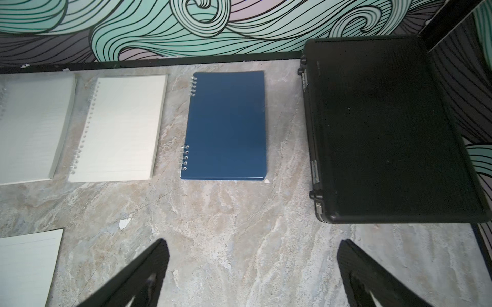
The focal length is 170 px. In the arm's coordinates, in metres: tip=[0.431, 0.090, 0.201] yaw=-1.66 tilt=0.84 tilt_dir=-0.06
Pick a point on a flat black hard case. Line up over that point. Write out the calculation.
Flat black hard case: pixel (386, 127)
Going straight down, the gripper lands at: (253, 232)
Offset right in the image ≈ 0.200 m
Offset up in the image ≈ 0.141 m
Image right, in the arm's axes = (cos(yaw), sin(yaw)) = (cos(-1.66), sin(-1.66)) = (-0.089, -0.996)
Image up, in the arm's axes = (-sin(yaw), cos(yaw)) = (0.996, -0.089)
Move = offset right × image right + offset up × image up = 0.200 × (-0.089, -0.996) + 0.141 × (0.996, -0.089) = (0.123, -0.212) m
Target = tip + move = (0.431, 0.090) + (0.123, -0.212) = (0.554, -0.122) m
Distance to move = √(0.123² + (-0.212)²) = 0.245 m
Lined up to begin with (within 0.02 m)? 0.245 ≥ 0.02, so no
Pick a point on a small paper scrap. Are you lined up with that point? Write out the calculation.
Small paper scrap: pixel (124, 223)
Going straight down, the gripper lands at: (253, 232)
Offset right in the image ≈ -0.215 m
Offset up in the image ≈ 0.012 m
Image right, in the arm's axes = (cos(yaw), sin(yaw)) = (cos(-1.66), sin(-1.66)) = (-0.089, -0.996)
Image up, in the arm's axes = (-sin(yaw), cos(yaw)) = (0.996, -0.089)
Move = offset right × image right + offset up × image up = -0.215 × (-0.089, -0.996) + 0.012 × (0.996, -0.089) = (0.031, 0.213) m
Target = tip + move = (0.431, 0.090) + (0.031, 0.213) = (0.462, 0.303) m
Distance to move = √(0.031² + 0.213²) = 0.215 m
Lined up (within 0.02 m)? 0.215 ≥ 0.02, so no
